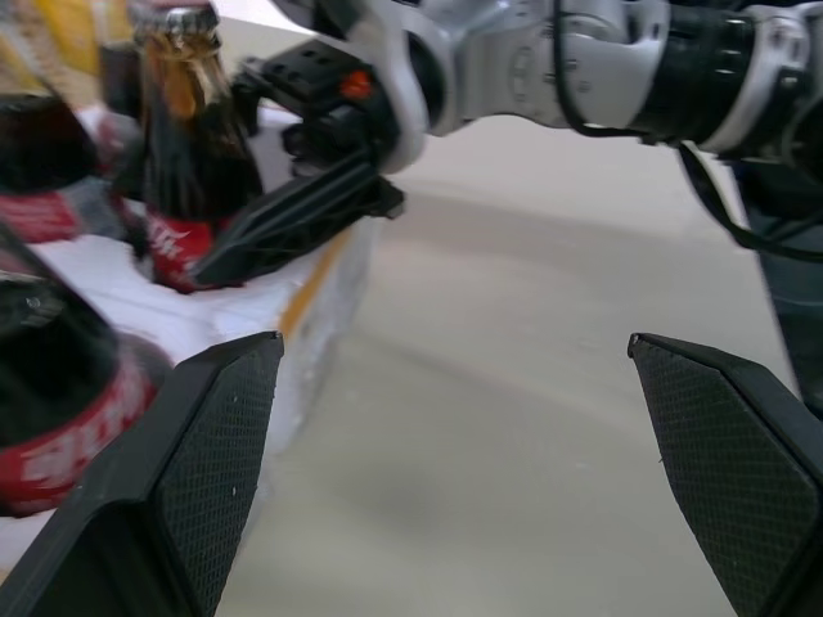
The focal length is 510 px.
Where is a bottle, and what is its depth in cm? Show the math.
Position in the image: (201, 167)
Endpoints: (146, 147), (246, 141)
Apparent span = sqrt((246 - 146)^2 + (147 - 141)^2) = 100 px
Real span ≈ 3.5 cm
Depth = focal length * real span / apparent span = 510 * 3.5 / 100 = 17.9 cm
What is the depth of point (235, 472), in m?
0.077
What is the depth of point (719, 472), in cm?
7.3
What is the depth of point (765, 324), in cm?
35.2
